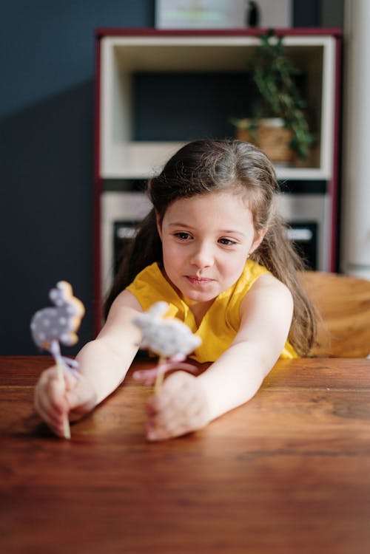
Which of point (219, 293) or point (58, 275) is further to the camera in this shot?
point (58, 275)

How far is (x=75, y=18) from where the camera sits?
9.52 feet

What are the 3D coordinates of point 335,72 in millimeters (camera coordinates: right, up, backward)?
(575, 784, -2309)

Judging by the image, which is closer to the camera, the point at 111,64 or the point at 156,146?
the point at 111,64

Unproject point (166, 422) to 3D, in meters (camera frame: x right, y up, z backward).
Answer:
(-0.02, -0.15, -0.64)

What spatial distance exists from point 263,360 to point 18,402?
347 mm

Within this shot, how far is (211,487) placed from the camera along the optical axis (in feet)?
1.76

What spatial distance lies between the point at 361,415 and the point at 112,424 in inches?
11.9

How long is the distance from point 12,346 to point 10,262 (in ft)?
1.41

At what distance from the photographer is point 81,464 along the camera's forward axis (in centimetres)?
58

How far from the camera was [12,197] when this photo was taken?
9.87 ft

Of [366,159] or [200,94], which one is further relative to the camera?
[200,94]

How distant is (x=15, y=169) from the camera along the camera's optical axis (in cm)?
300

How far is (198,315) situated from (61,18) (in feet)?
7.29

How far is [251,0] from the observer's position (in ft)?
9.06

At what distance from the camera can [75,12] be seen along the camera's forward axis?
2.90 meters

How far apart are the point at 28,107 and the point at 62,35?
379 millimetres

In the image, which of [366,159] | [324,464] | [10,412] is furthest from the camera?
[366,159]

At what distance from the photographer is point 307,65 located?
2.60 m

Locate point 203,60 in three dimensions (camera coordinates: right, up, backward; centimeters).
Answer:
(8, 93, -258)

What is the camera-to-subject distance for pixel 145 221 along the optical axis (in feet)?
4.39

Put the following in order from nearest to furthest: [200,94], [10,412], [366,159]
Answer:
[10,412]
[366,159]
[200,94]

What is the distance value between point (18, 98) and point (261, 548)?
2.88 m
